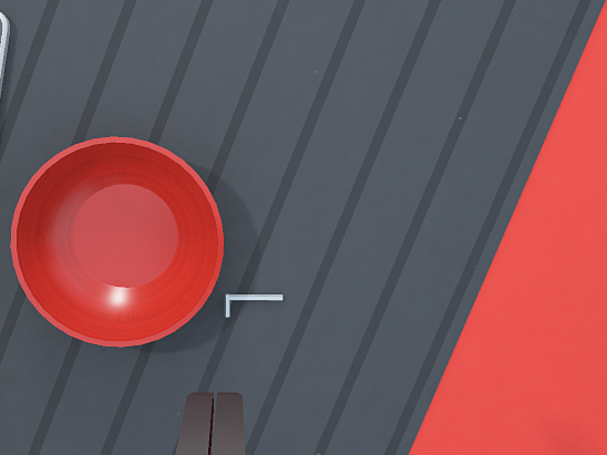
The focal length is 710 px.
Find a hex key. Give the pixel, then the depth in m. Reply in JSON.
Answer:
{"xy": [248, 298], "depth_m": 0.416}

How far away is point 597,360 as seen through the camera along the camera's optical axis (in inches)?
17.65

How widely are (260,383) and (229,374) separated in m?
0.020

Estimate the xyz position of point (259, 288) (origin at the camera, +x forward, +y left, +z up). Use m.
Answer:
(0.419, 0.026, -0.036)

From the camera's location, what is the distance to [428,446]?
17.48 inches

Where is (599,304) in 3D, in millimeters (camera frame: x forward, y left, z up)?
(444, -179, -47)

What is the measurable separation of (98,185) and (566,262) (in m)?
0.282

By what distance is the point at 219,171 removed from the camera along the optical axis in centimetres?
40.9

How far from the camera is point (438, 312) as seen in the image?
1.419 ft

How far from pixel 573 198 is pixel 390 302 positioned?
125 millimetres

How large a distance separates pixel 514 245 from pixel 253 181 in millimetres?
161

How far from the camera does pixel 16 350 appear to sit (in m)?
0.408

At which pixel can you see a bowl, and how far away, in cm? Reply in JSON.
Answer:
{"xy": [116, 241], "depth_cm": 40.3}

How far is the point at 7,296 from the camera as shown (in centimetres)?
40.4

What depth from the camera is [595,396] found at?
451mm

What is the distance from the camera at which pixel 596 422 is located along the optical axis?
0.453 metres
